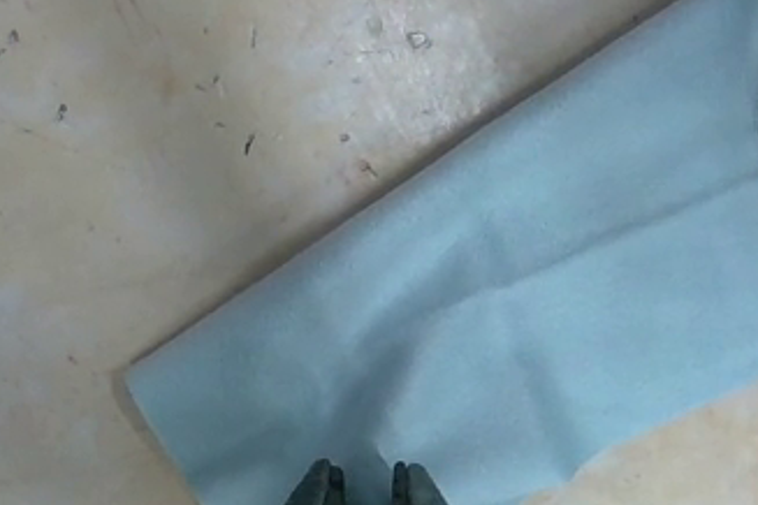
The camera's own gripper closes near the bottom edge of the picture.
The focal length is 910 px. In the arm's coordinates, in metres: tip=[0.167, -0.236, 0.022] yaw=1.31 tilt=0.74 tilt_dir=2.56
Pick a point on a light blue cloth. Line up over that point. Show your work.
Light blue cloth: pixel (613, 255)
Spot straight below the gripper: (357, 474)
Gap right in the image ≈ 0.048 m
Gap up in the image ≈ 0.037 m
Image right, in the arm's axes = (cos(yaw), sin(yaw)) = (cos(1.31), sin(1.31)) = (0.258, 0.966)
Image up, in the arm's axes = (-sin(yaw), cos(yaw)) = (-0.966, 0.258)
Move = gap right × image right + gap up × image up = 0.048 × (0.258, 0.966) + 0.037 × (-0.966, 0.258) = (-0.023, 0.056) m
Goal = tip + move = (0.167, -0.236) + (-0.023, 0.056) = (0.144, -0.180) m
Length of the move = √((-0.023)² + 0.056²) = 0.061 m
Lined up before the move (within 0.02 m)? 0.061 ≥ 0.02, so no
